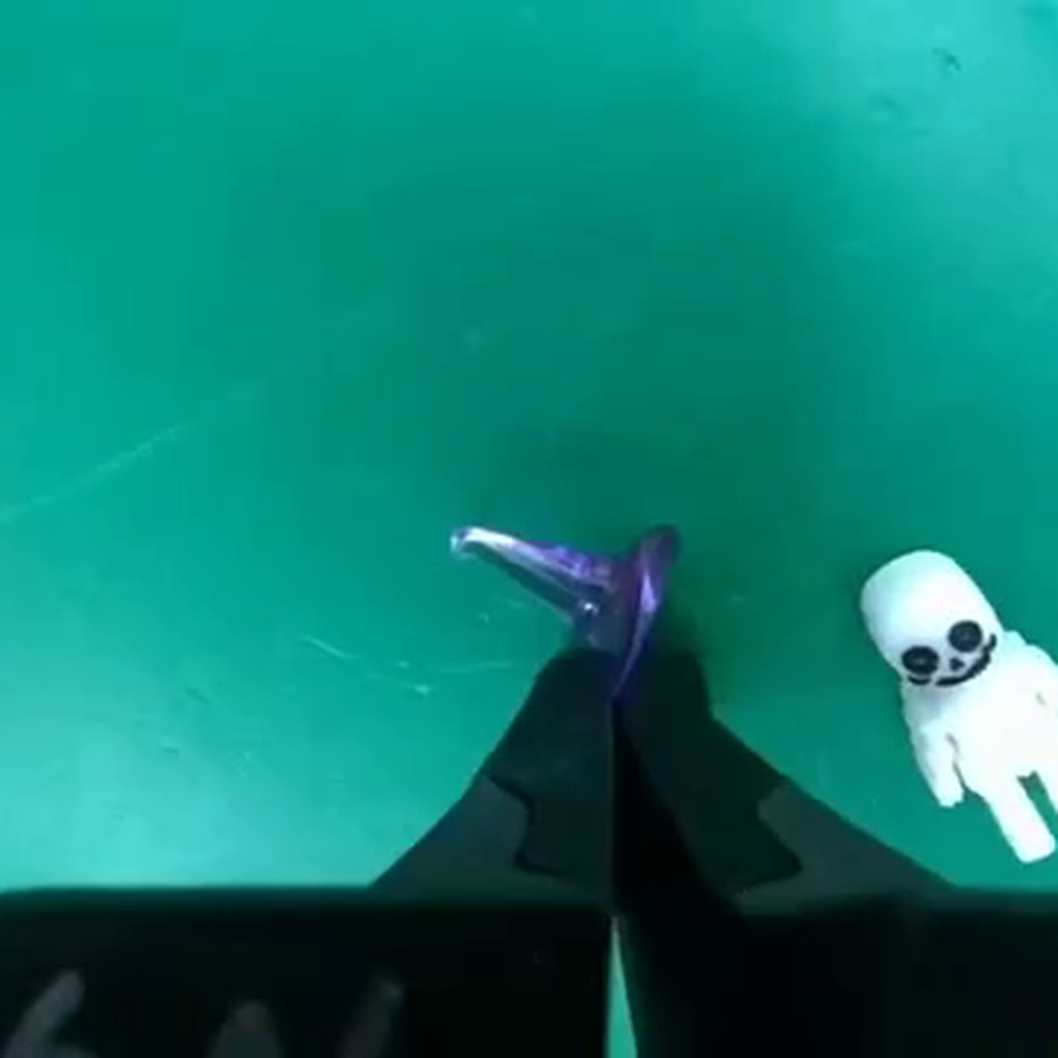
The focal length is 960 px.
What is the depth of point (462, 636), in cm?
11.2
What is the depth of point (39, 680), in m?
0.120
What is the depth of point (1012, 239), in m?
0.092
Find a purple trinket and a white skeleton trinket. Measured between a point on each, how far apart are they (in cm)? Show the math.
Purple trinket: at (574, 574), depth: about 10.6 cm
White skeleton trinket: at (980, 700), depth: about 10.3 cm
Gap in the image plane: about 4.6 cm
Depth gap = 10.6 - 10.3 = 0.3 cm
Total distance = sqrt(gap in the image plane^2 + depth gap^2) = sqrt(4.6^2 + 0.3^2) = 4.6 cm
